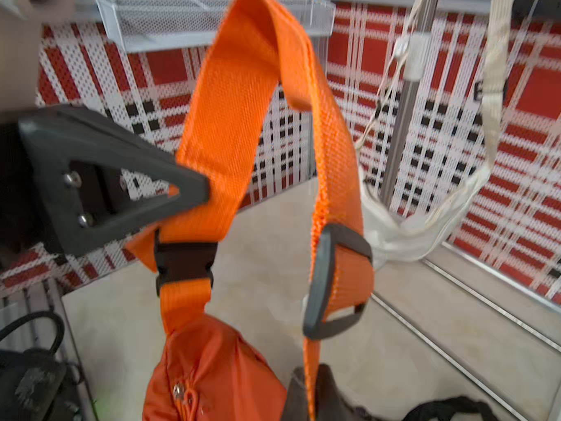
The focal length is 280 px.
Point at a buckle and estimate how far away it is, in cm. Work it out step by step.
Location: (185, 260)
Opposite edges: (155, 262), (210, 269)
Span in the image = sqrt((210 - 155)^2 + (269 - 262)^2) = 55 px
True span: about 3.7 cm
Distance from the camera = focal length * true span / span in the image = 280 * 3.7 / 55 = 18.8 cm
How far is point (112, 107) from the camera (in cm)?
51.0
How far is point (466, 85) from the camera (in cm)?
55.7
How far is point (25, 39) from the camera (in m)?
0.122
